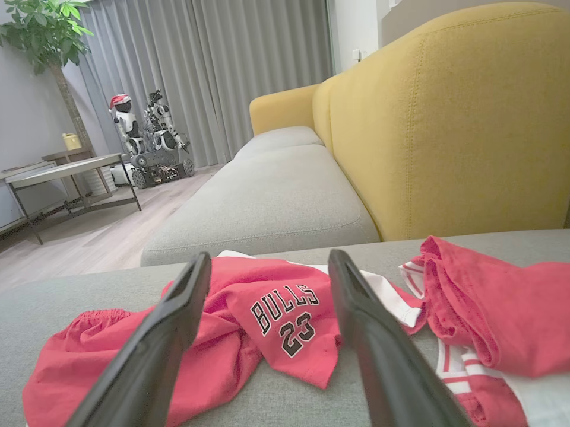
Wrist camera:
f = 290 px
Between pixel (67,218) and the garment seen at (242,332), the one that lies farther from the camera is pixel (67,218).
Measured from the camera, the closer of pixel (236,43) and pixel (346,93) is pixel (346,93).
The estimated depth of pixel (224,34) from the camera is 3403 mm.
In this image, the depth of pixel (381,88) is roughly 589 mm.
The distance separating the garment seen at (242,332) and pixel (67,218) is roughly 2883 mm.
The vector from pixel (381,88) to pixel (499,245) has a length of 357 mm.
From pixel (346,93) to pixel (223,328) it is 938 mm.
